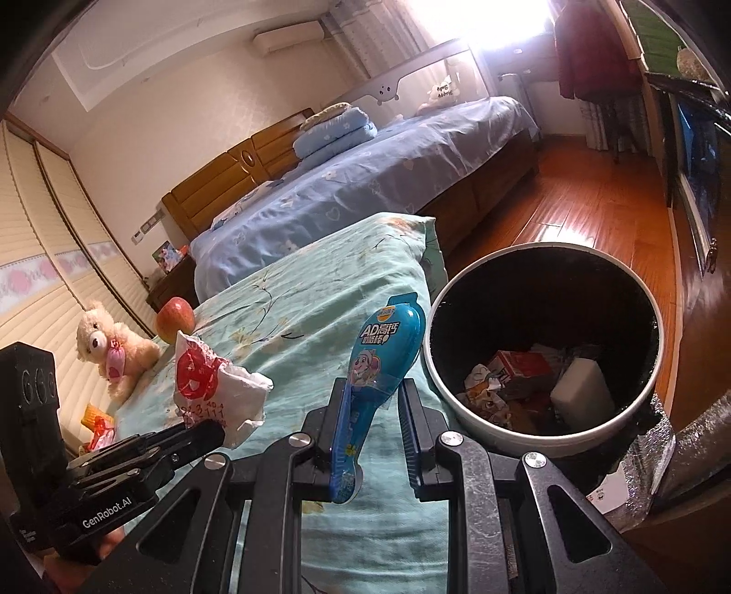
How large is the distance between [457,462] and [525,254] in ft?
0.797

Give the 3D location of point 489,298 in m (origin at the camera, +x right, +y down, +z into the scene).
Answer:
(0.120, -0.016, 0.269)

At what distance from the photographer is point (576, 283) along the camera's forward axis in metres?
0.229

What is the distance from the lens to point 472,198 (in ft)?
3.316

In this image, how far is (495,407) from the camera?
0.702 ft

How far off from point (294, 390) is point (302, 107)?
10.386 feet

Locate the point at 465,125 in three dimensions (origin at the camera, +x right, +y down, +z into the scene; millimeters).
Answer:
(381, -759, 904)

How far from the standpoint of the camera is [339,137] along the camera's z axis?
1537 mm

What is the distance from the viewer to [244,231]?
0.643m

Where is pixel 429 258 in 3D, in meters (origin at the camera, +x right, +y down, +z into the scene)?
(0.115, -0.108, 0.541)

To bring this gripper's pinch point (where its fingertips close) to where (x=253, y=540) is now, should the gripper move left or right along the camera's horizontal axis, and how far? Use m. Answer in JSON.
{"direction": "left", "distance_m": 0.026}

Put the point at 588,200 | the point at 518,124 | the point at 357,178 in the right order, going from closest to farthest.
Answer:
the point at 357,178 < the point at 588,200 < the point at 518,124

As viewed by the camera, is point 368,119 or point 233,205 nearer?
point 368,119

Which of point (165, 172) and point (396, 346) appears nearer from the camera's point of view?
point (396, 346)

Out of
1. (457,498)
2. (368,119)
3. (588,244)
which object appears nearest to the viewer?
(457,498)

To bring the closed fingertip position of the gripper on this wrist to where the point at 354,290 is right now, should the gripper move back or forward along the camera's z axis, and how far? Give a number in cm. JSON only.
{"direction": "forward", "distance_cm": 14.8}

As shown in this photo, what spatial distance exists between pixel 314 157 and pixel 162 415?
1763mm

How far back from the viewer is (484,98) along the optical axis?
1.165 m

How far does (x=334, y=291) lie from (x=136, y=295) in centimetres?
222.8

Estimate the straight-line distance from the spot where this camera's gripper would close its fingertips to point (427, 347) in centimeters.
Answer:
9.0

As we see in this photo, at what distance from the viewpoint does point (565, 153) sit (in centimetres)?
140.5

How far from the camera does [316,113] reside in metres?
2.421

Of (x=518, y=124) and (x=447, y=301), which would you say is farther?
(x=518, y=124)

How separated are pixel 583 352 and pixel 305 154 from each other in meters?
1.881

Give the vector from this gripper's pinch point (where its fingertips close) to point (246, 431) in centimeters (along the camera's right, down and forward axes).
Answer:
(-7.5, 3.3, 1.5)

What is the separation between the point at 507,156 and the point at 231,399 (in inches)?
57.37

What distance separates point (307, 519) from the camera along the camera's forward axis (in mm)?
127
